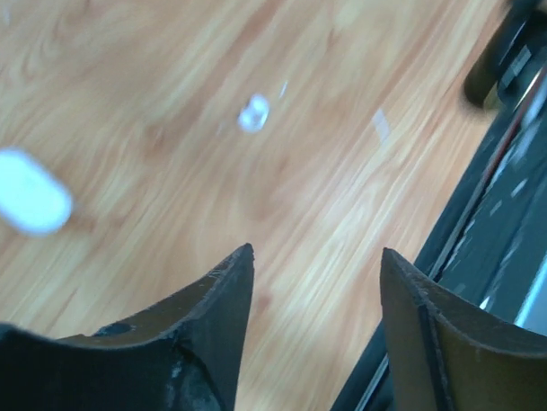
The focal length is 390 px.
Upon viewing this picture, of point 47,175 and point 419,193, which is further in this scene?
point 419,193

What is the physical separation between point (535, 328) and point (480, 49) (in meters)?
0.337

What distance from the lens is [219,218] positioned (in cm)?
35.3

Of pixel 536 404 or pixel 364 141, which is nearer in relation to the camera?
pixel 536 404

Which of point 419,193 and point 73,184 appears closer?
point 73,184

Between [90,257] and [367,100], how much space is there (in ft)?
0.954

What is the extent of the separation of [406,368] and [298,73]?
32.2cm

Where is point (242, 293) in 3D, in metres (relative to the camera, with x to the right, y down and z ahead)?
(-0.009, 0.028, 0.127)

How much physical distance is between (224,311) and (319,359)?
298 mm

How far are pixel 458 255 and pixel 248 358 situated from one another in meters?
0.247

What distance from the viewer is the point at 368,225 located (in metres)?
0.385

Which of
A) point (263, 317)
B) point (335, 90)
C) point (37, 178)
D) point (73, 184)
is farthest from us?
point (335, 90)

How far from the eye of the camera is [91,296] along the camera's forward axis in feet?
1.078

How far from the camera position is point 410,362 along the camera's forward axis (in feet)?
0.322

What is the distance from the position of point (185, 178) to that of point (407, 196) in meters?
0.221

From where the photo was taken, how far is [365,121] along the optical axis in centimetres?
38.8

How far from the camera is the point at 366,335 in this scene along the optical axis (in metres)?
0.380

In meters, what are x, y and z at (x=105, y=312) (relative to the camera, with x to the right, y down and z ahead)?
(-0.135, 0.087, 0.330)

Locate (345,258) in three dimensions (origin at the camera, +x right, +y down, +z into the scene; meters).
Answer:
(0.071, 0.052, 0.378)

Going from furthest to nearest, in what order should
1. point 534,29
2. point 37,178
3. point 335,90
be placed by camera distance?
point 335,90 → point 37,178 → point 534,29

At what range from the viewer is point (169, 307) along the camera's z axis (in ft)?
0.302

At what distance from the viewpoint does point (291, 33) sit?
374 millimetres

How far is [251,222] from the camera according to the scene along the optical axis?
1.178ft
